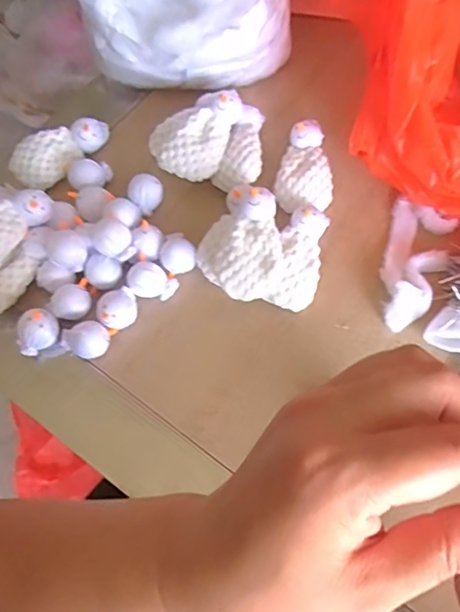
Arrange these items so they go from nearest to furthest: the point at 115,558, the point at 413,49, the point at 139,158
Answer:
the point at 115,558 < the point at 413,49 < the point at 139,158

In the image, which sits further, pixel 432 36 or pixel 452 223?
pixel 452 223

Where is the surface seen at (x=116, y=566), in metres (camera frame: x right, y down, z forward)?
(-0.040, 0.093, 0.196)

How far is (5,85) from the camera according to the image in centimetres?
131.6

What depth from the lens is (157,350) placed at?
14.92 inches

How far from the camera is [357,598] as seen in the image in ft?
0.502

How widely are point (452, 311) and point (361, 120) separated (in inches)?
5.65

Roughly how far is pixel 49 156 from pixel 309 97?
8.66 inches

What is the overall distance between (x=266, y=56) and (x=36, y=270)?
0.806 feet

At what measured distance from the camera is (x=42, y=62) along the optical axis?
1.250m

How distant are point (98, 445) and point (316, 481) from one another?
0.244 metres

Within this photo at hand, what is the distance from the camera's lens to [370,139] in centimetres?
35.7

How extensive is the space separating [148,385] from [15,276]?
0.388 feet

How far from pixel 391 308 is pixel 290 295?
0.070 m

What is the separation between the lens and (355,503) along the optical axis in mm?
147

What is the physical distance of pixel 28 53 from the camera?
121.5 centimetres

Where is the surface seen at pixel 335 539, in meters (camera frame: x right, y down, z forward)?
(0.030, 0.066, 0.150)

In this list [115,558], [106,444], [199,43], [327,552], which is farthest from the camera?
[199,43]

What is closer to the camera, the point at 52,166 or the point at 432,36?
the point at 432,36

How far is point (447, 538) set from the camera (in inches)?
6.21

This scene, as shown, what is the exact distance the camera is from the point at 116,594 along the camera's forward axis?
19.0cm

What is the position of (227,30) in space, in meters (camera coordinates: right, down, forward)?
(-0.001, -0.204, 0.394)

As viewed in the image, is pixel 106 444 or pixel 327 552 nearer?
pixel 327 552
